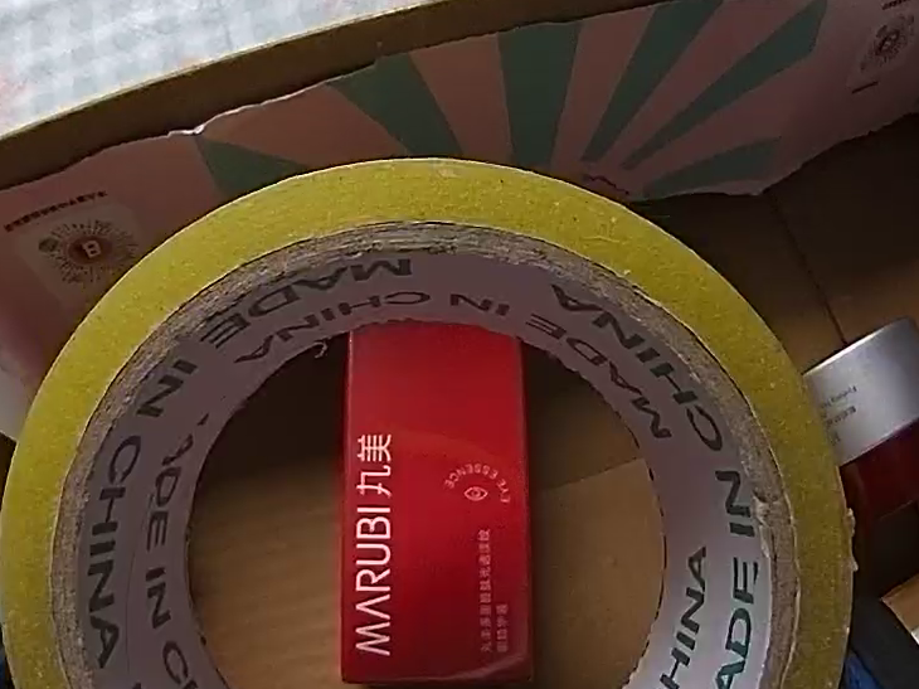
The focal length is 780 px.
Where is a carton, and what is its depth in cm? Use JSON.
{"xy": [438, 506], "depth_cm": 16.2}
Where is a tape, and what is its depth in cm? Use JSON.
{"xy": [423, 569], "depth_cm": 15.7}
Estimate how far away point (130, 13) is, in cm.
27.6
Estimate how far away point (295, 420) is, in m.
0.21
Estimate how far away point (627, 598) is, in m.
0.19
